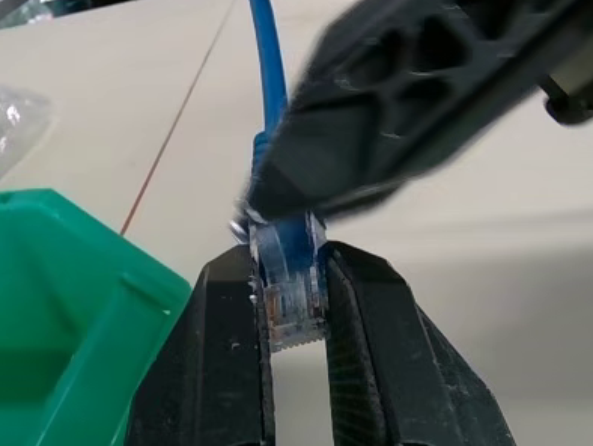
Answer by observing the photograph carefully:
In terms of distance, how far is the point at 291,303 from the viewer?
0.091 m

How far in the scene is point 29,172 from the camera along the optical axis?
0.369 meters

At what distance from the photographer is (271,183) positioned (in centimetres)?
9.3

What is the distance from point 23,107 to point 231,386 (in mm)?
403

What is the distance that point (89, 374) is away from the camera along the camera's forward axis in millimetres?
174

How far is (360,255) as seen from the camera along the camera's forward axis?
0.286ft

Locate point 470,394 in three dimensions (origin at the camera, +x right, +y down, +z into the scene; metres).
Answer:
(0.019, 0.019, 0.067)

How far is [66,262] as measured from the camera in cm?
19.1

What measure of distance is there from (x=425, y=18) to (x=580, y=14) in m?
0.024

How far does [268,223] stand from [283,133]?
15mm

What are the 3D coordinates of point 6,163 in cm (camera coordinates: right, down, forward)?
(-19.2, -4.0, 37.6)

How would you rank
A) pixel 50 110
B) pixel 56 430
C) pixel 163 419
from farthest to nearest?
pixel 50 110
pixel 56 430
pixel 163 419

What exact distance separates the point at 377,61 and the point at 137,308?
0.445 feet

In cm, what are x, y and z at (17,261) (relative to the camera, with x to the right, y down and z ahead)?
(-9.6, 1.3, 19.5)

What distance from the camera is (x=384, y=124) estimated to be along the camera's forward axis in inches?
3.49

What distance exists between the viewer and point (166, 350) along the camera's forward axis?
0.229 ft

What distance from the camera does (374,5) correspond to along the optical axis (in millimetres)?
87

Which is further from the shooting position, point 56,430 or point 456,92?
point 56,430

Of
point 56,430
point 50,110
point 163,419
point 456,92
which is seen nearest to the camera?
point 163,419

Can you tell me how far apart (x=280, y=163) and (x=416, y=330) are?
1.32 inches

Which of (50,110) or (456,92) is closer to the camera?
(456,92)

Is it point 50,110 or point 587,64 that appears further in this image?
point 50,110

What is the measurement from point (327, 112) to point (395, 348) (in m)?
0.037
